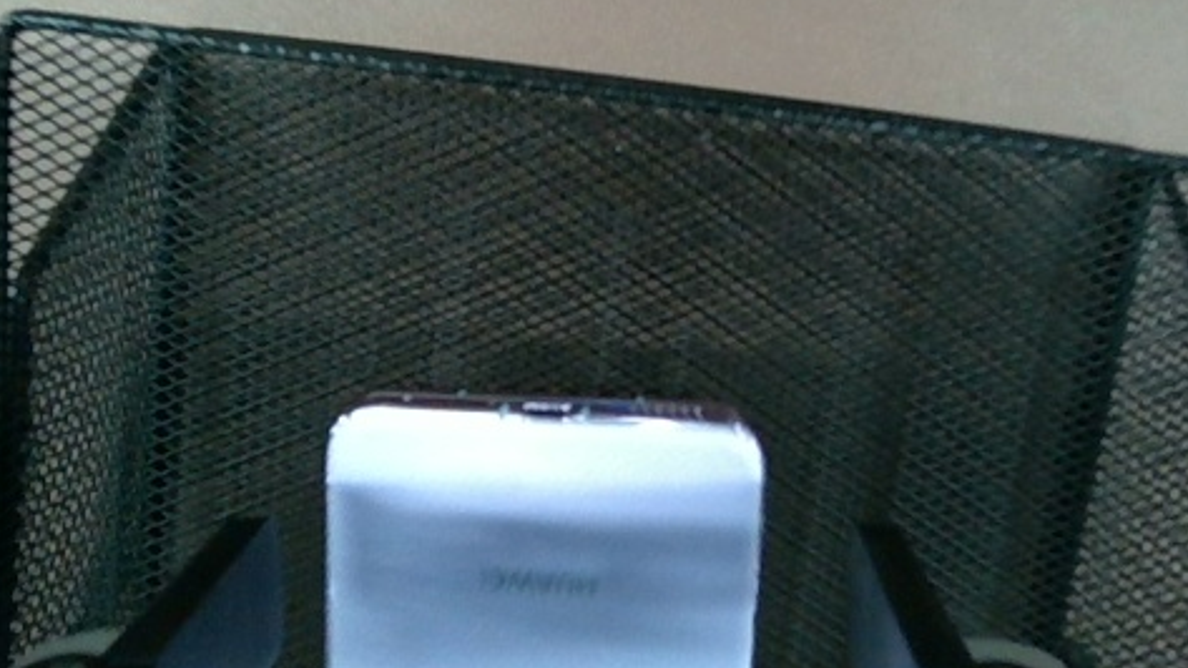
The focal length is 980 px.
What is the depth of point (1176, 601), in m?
0.212
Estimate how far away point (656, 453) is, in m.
0.162
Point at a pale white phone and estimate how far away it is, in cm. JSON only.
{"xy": [543, 596], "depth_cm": 16.2}
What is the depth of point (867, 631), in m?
0.135
